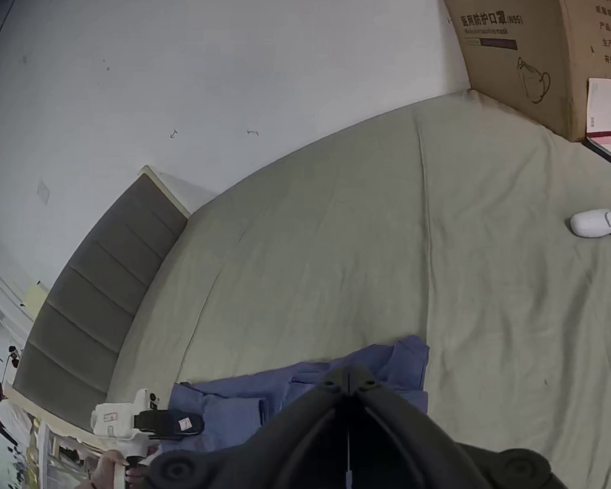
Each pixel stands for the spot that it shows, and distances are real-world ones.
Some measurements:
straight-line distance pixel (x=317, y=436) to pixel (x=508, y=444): 0.22 m
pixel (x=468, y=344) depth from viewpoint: 0.21 m
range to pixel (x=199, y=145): 1.07 m
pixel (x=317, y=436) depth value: 0.06 m
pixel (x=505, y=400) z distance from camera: 0.15 m
